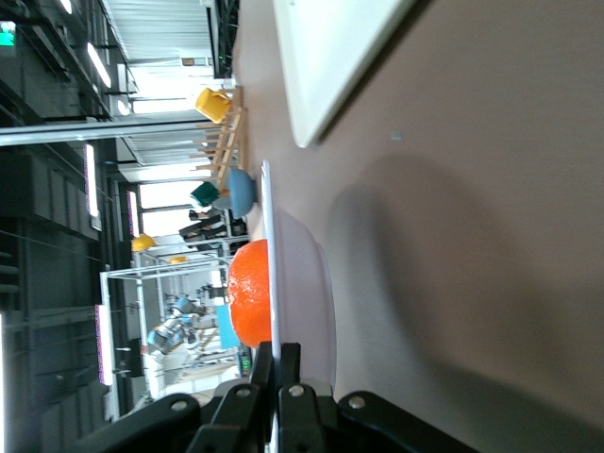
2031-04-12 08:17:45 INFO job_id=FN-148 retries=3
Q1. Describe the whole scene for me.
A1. The view is turned sideways, with a black gripper at the bottom edge by the rim of a white plate or shallow dish holding a shiny orange fruit. The dish is over a plain brownish surface with a shadow on it, and part of another white object shows at the top. Behind it is a large industrial-looking space with strip lights, metal framing, what looks like a robot arm, and some yellow and blue items.

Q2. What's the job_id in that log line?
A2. FN-148

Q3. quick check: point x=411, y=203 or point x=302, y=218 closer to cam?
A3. Point x=411, y=203 is nearer.

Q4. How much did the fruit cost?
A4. Can't tell its price from a photo.

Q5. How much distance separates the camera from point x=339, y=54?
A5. Roughly 27.3 centimetres.

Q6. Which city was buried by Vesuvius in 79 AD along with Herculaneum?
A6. Pompeii

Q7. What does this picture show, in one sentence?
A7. A black gripper at a white dish with an orange fruit in it, seen sideways over a brownish surface with a workshop-like space behind.

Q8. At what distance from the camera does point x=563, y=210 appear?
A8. Close to 11.7 centimetres.

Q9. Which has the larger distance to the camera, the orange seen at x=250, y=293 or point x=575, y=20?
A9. That would be the orange seen at x=250, y=293.

